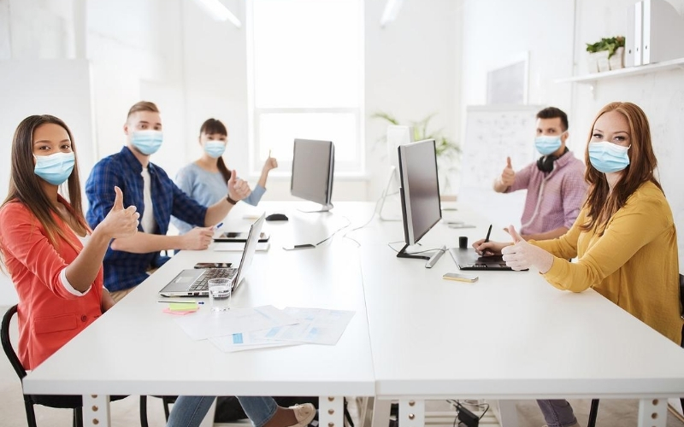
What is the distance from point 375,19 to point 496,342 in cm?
526

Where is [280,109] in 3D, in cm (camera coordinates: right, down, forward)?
(-68, -114, 657)

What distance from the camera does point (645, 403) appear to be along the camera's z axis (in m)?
1.33

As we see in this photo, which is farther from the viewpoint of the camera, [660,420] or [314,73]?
[314,73]

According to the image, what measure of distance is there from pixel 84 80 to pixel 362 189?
10.7 ft

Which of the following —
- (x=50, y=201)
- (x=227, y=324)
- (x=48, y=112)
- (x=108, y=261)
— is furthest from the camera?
(x=48, y=112)

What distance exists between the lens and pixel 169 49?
5988 mm

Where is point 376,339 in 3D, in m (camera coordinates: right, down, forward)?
(0.09, 0.32, 1.51)

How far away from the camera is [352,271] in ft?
7.38

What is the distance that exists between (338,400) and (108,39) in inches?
160

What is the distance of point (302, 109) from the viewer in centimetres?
658

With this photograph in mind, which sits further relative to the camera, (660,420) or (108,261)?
(108,261)

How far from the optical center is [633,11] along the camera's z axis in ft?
8.64

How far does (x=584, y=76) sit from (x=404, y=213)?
5.46 feet

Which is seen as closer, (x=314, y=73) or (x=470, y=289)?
(x=470, y=289)

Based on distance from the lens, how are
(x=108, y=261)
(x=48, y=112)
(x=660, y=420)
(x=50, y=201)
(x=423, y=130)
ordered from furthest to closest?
(x=423, y=130) > (x=48, y=112) > (x=108, y=261) > (x=50, y=201) > (x=660, y=420)

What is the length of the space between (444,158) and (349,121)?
45.2 inches

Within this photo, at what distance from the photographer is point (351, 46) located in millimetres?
6535

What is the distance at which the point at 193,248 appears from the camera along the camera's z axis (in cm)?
261

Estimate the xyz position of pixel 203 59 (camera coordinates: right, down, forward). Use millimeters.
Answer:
(-1452, -1623, 6270)

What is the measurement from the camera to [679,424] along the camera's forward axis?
2580 mm

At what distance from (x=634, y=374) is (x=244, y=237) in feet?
6.21

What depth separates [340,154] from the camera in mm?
6688
